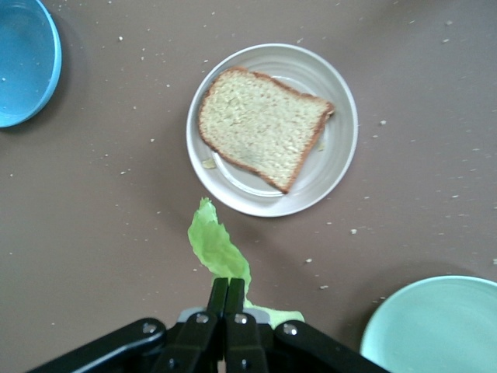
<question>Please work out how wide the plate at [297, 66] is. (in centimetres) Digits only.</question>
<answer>19.9</answer>
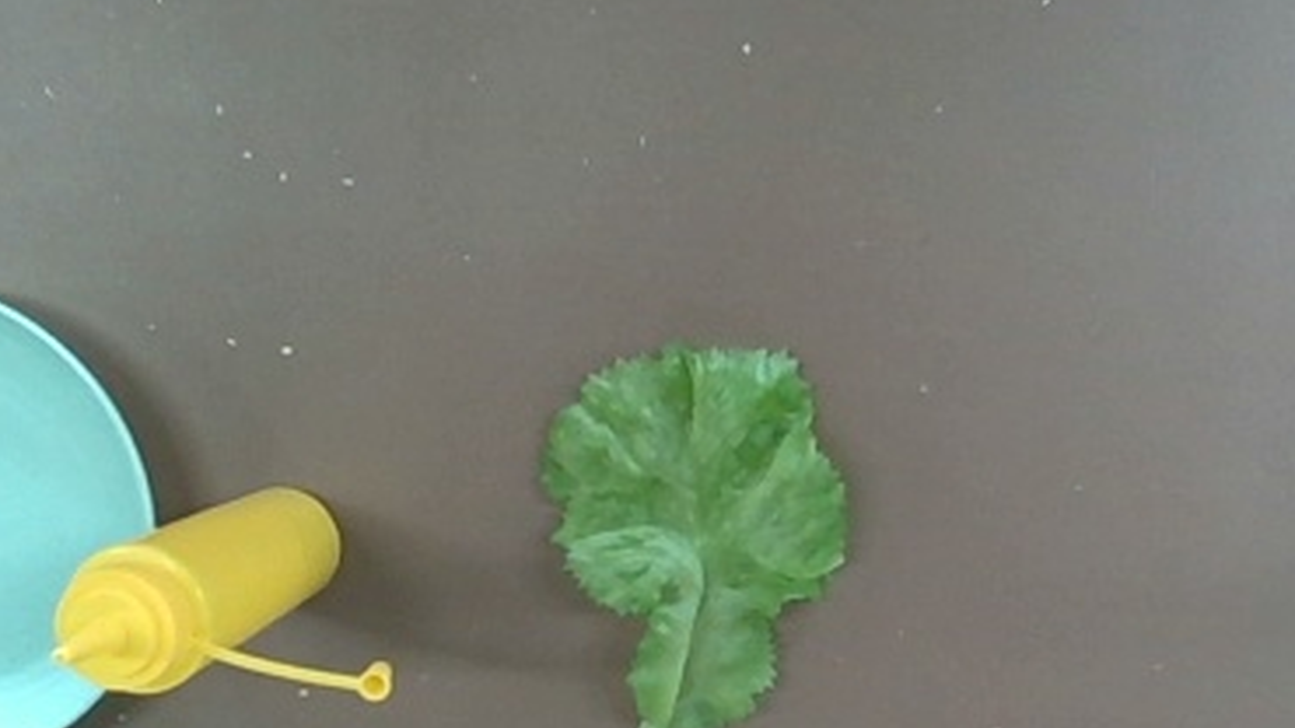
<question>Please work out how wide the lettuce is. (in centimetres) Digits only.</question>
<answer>11.1</answer>
